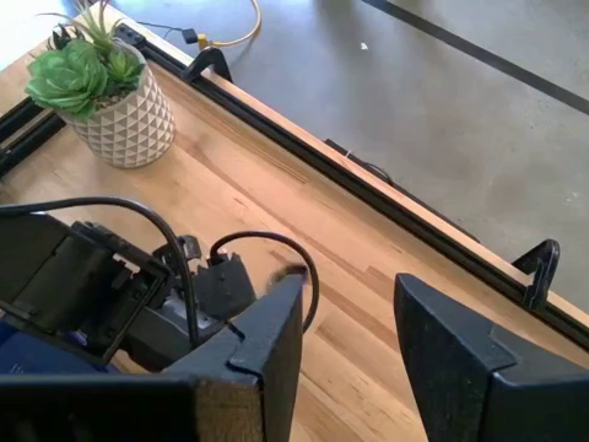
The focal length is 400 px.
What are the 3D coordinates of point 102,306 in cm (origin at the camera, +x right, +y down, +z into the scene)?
(-13.9, 6.2, 29.5)

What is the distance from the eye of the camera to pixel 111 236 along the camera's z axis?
30.0 centimetres

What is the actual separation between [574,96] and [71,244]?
2007 mm

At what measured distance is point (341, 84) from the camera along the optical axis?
176.1 centimetres

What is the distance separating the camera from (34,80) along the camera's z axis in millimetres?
489

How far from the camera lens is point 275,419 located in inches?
2.67

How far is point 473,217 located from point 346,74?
0.849 meters

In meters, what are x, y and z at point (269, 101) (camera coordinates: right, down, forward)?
(-0.107, -0.522, 1.745)

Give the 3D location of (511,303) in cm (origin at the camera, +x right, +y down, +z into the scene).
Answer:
(27.6, 10.5, 49.1)

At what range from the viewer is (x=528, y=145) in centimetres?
155.8

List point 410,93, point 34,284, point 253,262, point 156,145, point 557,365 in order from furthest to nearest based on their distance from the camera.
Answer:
point 410,93, point 156,145, point 253,262, point 34,284, point 557,365

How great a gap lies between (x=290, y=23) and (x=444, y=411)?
2.126 metres

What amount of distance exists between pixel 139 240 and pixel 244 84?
4.559ft

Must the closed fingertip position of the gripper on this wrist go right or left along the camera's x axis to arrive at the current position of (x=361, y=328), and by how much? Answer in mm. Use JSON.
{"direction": "right", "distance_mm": 68}

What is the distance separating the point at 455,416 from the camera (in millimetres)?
69

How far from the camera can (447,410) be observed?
0.073 meters

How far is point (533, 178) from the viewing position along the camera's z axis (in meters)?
1.496

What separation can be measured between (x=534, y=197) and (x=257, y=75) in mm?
1274

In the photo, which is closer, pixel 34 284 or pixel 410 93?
pixel 34 284

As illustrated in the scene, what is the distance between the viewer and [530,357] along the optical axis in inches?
2.39

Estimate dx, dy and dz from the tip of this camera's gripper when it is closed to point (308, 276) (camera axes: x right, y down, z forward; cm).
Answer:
(0.3, 5.5, 41.9)

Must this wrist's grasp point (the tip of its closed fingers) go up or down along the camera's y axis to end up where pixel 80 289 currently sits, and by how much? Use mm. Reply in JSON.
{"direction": "down", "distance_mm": 27}

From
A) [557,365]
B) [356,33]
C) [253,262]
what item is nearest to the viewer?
[557,365]

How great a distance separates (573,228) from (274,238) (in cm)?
135.5

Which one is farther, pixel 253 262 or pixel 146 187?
pixel 146 187

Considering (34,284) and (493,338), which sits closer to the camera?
(493,338)

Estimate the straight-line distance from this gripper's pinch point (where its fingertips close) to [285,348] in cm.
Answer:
3.8
